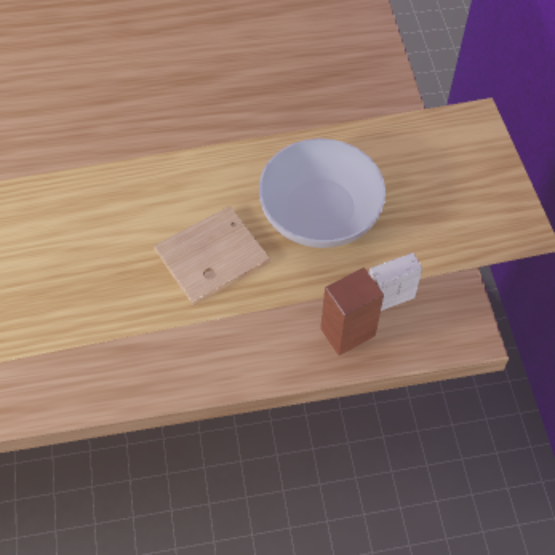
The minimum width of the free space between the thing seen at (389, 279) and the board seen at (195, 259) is 10.5cm.
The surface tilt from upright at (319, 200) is 90 deg.
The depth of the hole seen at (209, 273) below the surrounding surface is 0.6cm.
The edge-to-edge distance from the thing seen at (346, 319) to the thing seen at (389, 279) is 1.1cm.
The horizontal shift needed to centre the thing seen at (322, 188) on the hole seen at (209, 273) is 14.6cm.
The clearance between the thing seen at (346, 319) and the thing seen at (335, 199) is 6.2cm.
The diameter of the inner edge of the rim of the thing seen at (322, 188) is 12.9cm.
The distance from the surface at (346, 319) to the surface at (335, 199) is 19.9cm.
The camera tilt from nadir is 30 deg.
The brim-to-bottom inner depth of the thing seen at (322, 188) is 3.3cm.
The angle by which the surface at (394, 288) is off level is 90 deg.
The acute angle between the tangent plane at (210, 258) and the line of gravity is 90 deg.
